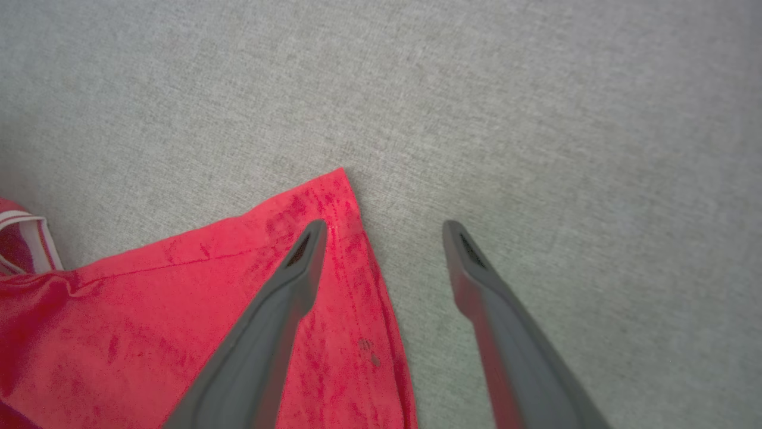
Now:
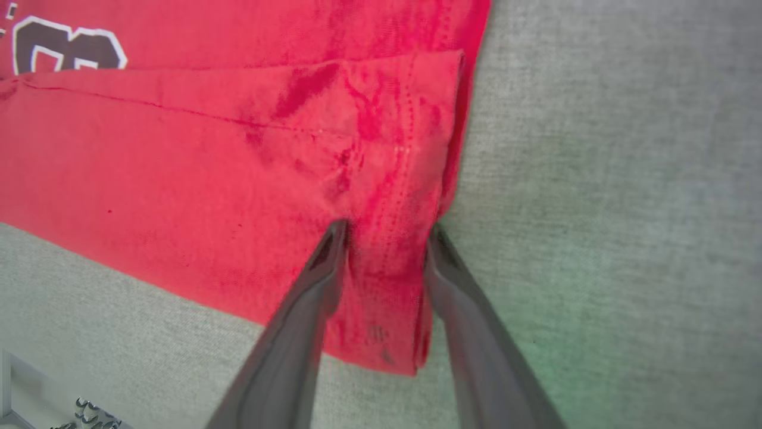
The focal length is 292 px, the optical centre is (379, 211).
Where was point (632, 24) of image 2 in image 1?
[582, 335]
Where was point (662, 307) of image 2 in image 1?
out of view
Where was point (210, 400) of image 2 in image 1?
out of view
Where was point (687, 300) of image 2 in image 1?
out of view
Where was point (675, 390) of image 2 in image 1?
out of view
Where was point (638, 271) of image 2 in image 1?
out of view
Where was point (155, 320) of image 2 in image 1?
hidden
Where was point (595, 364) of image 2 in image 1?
out of view
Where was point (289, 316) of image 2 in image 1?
on the gripper
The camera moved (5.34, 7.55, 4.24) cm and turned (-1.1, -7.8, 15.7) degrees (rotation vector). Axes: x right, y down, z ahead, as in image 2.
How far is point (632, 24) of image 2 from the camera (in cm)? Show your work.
In image 1: (582, 335)
Lens distortion: too large to triangulate
Depth ≈ 7.5 cm
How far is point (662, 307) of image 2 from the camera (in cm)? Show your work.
In image 1: out of view, so can't triangulate
Depth ≈ 7.9 cm
